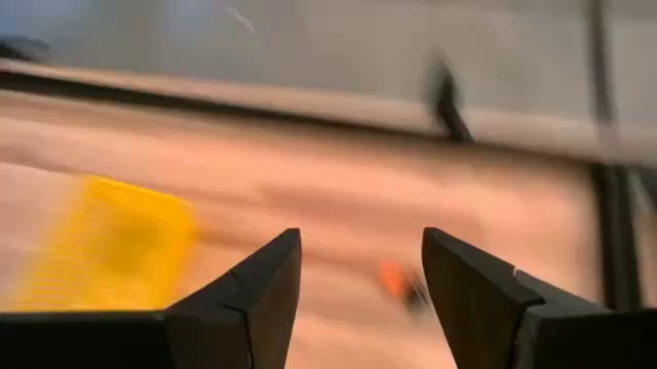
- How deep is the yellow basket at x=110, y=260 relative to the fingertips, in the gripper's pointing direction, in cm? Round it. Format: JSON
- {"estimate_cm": 19}
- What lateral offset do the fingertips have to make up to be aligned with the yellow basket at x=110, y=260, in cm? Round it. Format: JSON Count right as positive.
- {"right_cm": -24}
